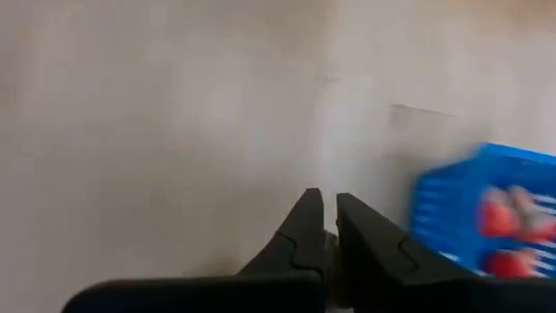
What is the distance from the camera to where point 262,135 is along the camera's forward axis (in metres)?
0.177

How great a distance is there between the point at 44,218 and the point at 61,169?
0.87 inches

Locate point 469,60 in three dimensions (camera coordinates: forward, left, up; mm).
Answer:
(210, -126, 63)

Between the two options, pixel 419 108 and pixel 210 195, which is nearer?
pixel 210 195

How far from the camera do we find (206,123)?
170 mm

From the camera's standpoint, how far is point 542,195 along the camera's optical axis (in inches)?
7.97

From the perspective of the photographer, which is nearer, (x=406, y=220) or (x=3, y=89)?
(x=3, y=89)

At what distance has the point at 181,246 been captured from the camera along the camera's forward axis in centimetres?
16.7

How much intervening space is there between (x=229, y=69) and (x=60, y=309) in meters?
0.134

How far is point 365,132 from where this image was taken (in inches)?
7.54

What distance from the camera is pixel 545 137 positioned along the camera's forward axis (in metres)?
0.226

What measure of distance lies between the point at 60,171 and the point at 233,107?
0.083 metres

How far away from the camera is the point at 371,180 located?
0.631 ft

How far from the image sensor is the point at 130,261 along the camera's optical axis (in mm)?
162

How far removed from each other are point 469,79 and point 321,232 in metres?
0.190

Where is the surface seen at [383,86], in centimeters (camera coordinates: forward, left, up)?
(19.4, -6.3, 4.2)

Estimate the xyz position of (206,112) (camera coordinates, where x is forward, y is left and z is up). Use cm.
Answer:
(17.0, 3.5, 2.2)

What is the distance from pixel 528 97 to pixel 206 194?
8.92 inches

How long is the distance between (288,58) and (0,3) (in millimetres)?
129

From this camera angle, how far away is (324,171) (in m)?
0.185
